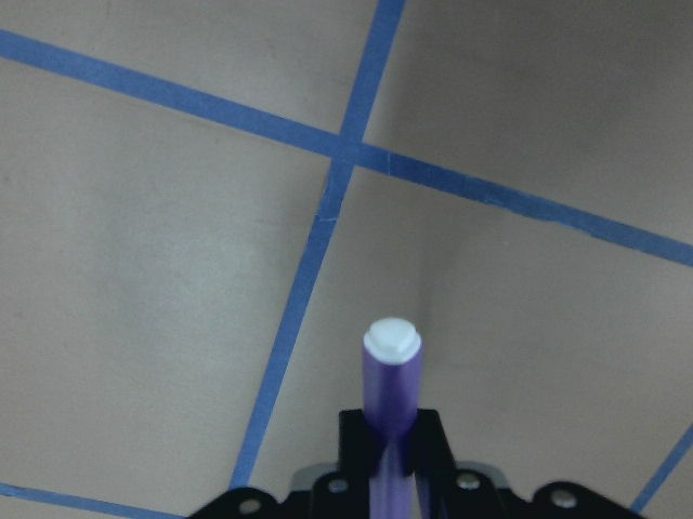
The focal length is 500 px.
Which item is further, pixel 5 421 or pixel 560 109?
pixel 5 421

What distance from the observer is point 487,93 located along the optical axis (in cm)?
20.4

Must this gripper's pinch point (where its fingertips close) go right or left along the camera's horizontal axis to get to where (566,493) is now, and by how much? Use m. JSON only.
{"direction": "right", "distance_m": 0.033}

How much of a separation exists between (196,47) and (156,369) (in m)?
0.15

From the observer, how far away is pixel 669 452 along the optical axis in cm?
29.2

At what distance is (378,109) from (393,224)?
0.05 meters

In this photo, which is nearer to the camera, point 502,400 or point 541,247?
point 541,247

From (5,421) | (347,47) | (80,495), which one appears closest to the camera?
(347,47)

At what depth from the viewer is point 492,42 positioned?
19.6 centimetres

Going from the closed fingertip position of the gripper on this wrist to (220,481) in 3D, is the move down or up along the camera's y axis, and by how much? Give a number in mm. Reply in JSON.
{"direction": "down", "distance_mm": 68}

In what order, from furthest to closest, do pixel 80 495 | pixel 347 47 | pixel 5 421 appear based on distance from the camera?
pixel 80 495 > pixel 5 421 > pixel 347 47

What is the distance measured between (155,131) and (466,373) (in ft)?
0.62

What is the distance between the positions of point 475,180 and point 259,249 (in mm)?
101

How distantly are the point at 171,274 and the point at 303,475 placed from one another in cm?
13.7

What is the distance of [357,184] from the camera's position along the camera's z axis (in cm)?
21.8

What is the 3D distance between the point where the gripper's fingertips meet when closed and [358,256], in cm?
9.4

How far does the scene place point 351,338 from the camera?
25.0cm

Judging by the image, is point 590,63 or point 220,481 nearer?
point 590,63

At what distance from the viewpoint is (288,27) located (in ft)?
0.63

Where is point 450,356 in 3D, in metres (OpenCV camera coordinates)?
(0.052, 0.049, 0.257)

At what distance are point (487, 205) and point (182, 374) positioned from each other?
170mm

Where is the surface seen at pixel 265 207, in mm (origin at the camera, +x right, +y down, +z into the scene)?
(-37, -24, 220)

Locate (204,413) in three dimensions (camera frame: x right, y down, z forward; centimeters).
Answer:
(-7.7, 8.0, 26.5)

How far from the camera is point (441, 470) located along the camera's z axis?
0.12 meters

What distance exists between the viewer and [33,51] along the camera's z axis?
19.1 cm

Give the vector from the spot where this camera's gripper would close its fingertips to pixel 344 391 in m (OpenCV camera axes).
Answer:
(-0.015, 0.011, 0.103)

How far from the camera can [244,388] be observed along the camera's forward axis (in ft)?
0.85
